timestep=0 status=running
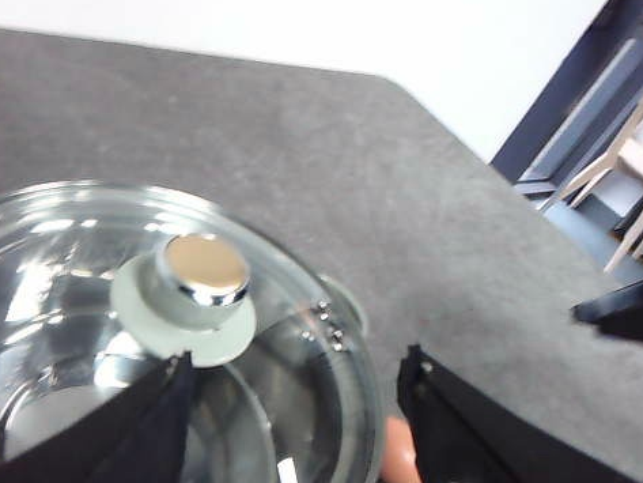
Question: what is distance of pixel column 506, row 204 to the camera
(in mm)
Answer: 996 millimetres

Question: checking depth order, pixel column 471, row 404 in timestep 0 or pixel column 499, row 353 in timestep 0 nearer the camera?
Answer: Pixel column 471, row 404 in timestep 0

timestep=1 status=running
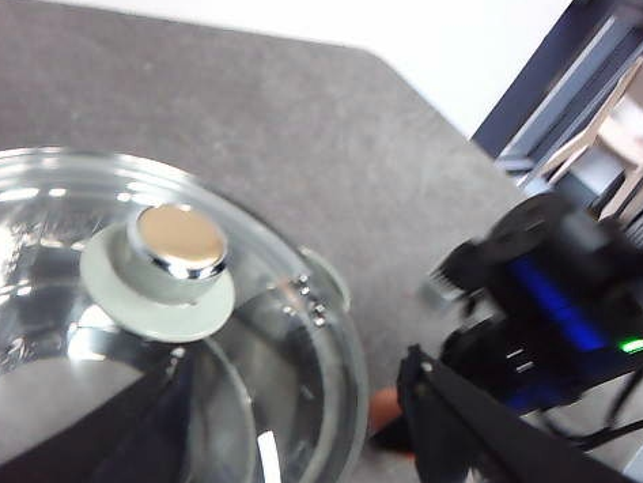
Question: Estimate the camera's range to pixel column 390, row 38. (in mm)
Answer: 1218 millimetres

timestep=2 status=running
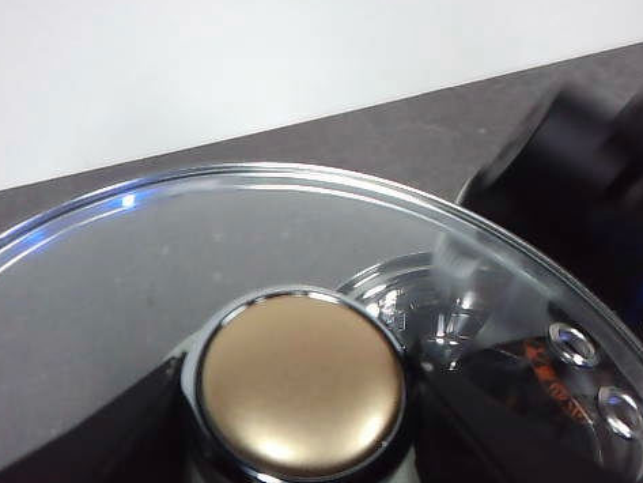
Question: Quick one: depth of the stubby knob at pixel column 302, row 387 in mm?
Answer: 107 millimetres

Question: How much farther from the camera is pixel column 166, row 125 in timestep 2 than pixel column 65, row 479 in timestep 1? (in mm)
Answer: 763 millimetres

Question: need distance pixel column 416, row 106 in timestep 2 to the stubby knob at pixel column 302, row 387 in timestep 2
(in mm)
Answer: 869 millimetres

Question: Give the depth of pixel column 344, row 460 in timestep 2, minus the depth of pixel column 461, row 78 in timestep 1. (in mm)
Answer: -1385 millimetres

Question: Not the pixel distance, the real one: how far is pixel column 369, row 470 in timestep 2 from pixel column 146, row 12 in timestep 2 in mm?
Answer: 746 millimetres

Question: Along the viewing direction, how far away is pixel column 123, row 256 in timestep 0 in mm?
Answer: 372 millimetres

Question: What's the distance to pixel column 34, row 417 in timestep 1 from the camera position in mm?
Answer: 331 millimetres

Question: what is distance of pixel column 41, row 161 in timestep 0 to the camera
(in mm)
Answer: 574 millimetres

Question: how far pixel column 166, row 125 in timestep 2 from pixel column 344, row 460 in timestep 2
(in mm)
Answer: 799 millimetres

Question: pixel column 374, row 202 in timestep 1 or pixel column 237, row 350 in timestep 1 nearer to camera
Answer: Pixel column 237, row 350 in timestep 1

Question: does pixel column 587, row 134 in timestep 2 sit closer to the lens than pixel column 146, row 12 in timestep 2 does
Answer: Yes

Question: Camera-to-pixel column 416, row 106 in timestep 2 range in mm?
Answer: 934 millimetres

